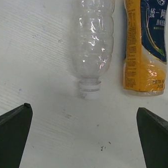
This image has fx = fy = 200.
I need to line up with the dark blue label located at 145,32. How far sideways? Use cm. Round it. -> 8 centimeters to the right.
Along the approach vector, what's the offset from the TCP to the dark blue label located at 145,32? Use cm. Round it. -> 15 centimeters.
